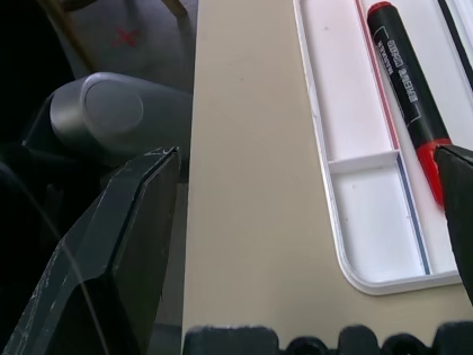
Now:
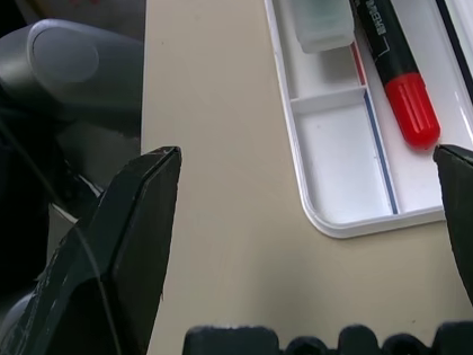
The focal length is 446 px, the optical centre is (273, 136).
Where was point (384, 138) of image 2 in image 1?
[417, 200]
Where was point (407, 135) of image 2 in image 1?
[438, 198]
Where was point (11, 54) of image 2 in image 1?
[65, 105]
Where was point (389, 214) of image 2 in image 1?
[421, 274]
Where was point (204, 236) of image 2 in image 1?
[246, 288]
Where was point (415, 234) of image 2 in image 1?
[447, 295]
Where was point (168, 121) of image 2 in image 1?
[213, 175]
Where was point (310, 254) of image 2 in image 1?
[346, 310]
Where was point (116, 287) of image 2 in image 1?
on the gripper
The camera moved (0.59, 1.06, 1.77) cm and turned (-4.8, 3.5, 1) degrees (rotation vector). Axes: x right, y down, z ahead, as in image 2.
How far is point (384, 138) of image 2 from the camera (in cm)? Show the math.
Match in image 1: (417, 200)
Lens distortion: small
Corrected for the turn = (417, 200) rotated by (4.8, -3.5, -1) degrees = (387, 159)
Disparity in y = 159 - 138 = 21 px
Pixels from centre = 159 - 136 = 23 px
Depth = (focal length × move down - pixels from centre × move ahead) / disparity = (446 × 1.06 - 23 × 1.77) / 21 = (472.76 - 40.71) / 21 = 432.05 / 21 = 20.6 cm
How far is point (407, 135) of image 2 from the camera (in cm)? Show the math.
Match in image 1: (438, 198)
Lens distortion: small
Corrected for the turn = (438, 198) rotated by (4.8, -3.5, -1) degrees = (407, 157)
Disparity in y = 157 - 135 = 22 px
Pixels from centre = 157 - 136 = 21 px
Depth = (focal length × move down - pixels from centre × move ahead) / disparity = (446 × 1.06 - 21 × 1.77) / 22 = (472.76 - 37.17) / 22 = 435.59 / 22 = 19.8 cm
